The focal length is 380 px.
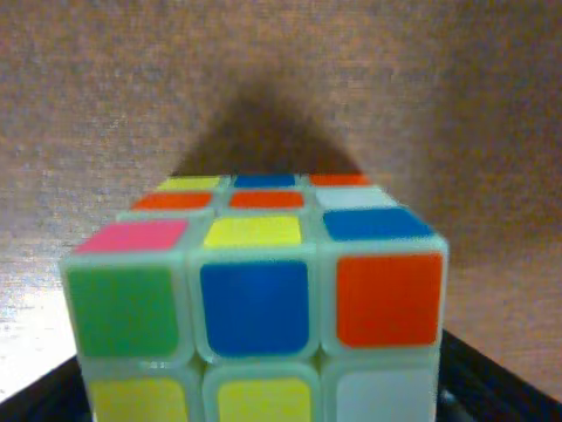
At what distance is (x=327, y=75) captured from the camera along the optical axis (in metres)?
0.101

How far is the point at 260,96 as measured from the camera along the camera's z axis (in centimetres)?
10.2

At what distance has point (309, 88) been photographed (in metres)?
0.102

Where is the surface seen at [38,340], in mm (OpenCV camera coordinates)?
(-79, 42, 122)

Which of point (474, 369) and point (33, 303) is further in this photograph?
point (33, 303)

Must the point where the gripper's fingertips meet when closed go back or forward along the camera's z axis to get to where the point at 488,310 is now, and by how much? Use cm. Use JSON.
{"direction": "forward", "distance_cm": 2.4}

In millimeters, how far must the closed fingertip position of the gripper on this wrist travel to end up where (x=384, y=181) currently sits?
54

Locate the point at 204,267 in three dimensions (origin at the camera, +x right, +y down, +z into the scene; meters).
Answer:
(-0.011, 0.008, 0.053)

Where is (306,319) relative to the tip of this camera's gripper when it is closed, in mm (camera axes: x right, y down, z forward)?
(5, -18, -40)

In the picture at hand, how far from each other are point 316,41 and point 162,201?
0.187 ft

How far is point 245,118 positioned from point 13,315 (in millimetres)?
97

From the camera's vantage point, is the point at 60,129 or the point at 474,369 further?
the point at 60,129

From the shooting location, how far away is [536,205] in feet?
0.361

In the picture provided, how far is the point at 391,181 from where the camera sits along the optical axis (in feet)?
0.355

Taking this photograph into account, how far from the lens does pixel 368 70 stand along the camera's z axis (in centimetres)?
10.0

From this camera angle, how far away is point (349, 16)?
9.7 centimetres

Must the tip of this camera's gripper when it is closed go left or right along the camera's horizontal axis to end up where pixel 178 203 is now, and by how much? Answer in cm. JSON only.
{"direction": "left", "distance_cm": 2.0}

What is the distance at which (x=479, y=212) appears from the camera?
0.363 feet

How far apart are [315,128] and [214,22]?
0.123ft

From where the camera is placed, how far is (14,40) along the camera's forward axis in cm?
9.9

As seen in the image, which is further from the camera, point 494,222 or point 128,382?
point 494,222

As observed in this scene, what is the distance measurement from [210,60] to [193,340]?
0.241 ft

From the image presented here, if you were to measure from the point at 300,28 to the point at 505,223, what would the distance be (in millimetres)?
81

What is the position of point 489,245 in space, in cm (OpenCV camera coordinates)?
(6.3, 1.0, 11.3)
